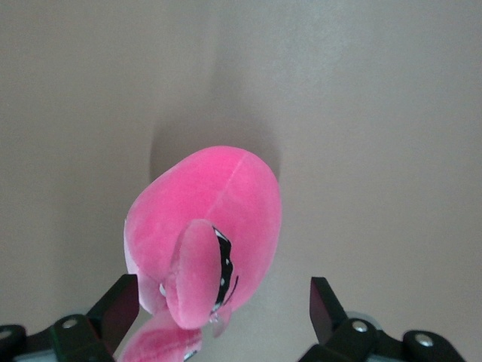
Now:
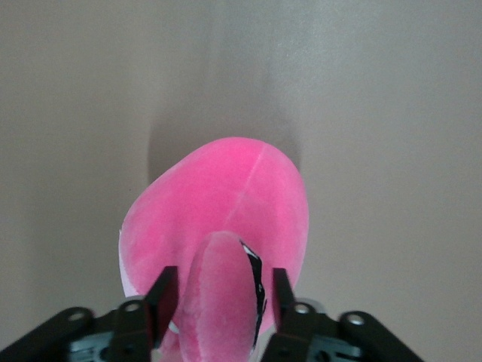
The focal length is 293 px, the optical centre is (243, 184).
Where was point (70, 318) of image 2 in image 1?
on the gripper
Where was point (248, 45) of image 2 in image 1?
[236, 68]
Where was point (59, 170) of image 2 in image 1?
[74, 169]
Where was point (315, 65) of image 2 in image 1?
[293, 86]
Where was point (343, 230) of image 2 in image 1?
[316, 227]
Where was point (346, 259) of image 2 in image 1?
[319, 252]
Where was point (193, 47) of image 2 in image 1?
[190, 68]
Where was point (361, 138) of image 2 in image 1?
[332, 148]
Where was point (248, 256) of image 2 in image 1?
[218, 237]
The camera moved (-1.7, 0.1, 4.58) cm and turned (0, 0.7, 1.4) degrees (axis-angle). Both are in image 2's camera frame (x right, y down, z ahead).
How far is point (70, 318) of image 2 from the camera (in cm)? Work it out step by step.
Match in image 1: it moves with the camera, so can't triangulate
Estimated depth ≈ 10.5 cm
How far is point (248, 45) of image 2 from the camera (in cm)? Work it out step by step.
Match in image 1: (236, 68)
Lens distortion: small
Corrected for the turn = (236, 68) rotated by (0, -0.7, -1.4) degrees = (230, 68)
Disparity in y = 68 - 45 = 23 px
Pixels from centre = 68 - 184 = -116 px
Depth = (focal length · move down - pixels from centre · move ahead) / disparity = (293 · 0.1 - (-116) · 4.58) / 23 = (29.3 - (-531.28)) / 23 = 560.58 / 23 = 24.4 cm
